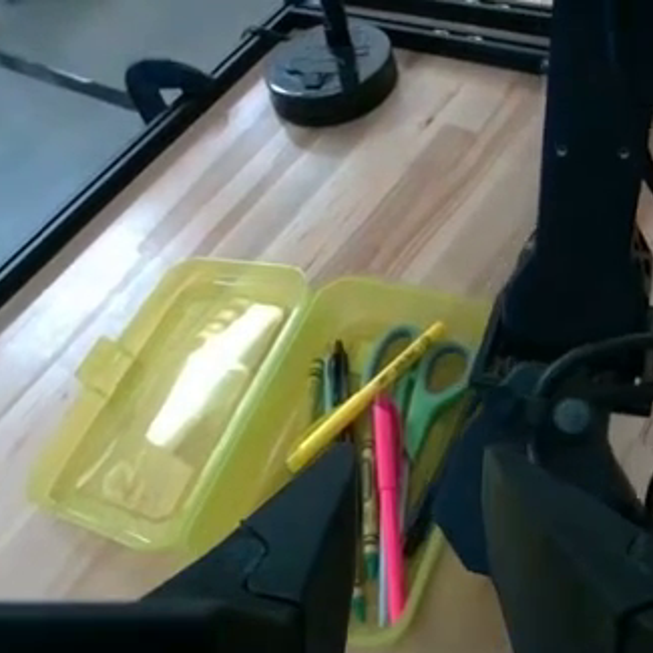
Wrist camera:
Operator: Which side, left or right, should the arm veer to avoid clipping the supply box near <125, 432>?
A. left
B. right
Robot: B.
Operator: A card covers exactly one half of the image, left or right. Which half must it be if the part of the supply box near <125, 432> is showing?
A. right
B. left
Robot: A.
